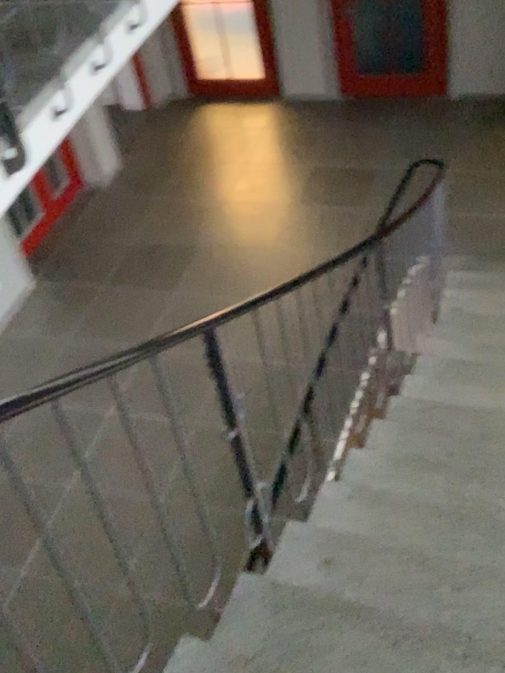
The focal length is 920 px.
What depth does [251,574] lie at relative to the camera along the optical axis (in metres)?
2.55

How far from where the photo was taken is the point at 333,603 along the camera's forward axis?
2442 millimetres

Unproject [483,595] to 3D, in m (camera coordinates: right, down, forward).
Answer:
(0.62, 0.69, 2.50)

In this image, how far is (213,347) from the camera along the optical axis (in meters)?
2.17

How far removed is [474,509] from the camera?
3005mm

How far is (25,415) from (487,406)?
273cm

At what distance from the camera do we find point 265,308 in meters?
2.44

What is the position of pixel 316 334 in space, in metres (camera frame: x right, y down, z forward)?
(0.20, -0.01, 2.88)

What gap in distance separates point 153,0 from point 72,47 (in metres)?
0.53

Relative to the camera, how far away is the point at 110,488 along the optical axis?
185cm

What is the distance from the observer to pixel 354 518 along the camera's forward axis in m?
2.90

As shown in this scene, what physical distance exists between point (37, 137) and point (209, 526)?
114cm

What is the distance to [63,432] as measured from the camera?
1653 millimetres

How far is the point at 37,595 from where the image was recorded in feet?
5.48

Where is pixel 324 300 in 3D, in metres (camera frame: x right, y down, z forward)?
(0.23, -0.12, 2.93)
